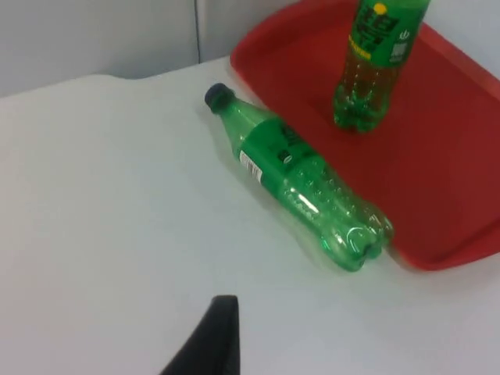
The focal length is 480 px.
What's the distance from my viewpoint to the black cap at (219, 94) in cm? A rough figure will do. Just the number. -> 50
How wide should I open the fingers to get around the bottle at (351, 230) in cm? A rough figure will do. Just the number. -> 6
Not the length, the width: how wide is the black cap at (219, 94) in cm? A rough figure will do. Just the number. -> 3
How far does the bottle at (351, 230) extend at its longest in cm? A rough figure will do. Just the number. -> 24
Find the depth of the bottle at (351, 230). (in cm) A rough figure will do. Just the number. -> 41
